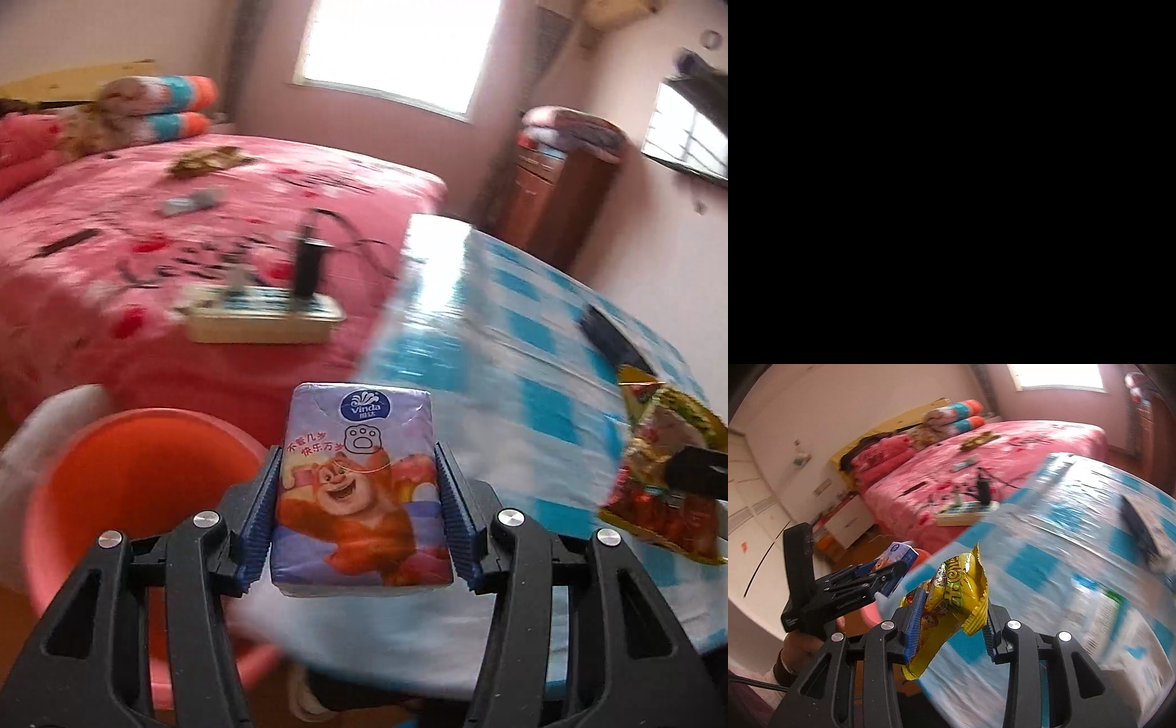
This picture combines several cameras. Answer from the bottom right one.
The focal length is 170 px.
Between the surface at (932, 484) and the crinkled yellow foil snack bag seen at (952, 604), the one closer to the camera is the crinkled yellow foil snack bag seen at (952, 604).
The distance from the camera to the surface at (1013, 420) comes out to 214.7 cm.
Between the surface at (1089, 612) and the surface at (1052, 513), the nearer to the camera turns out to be the surface at (1089, 612).
